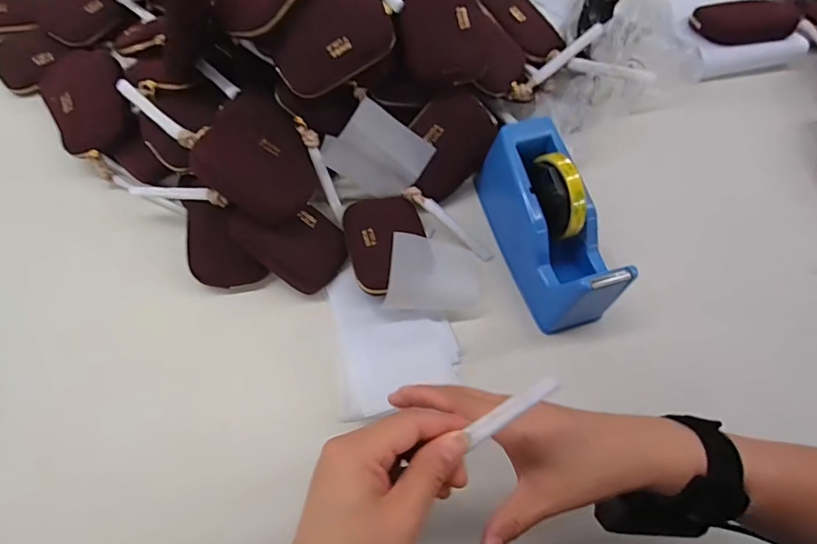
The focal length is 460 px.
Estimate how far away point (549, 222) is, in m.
0.434
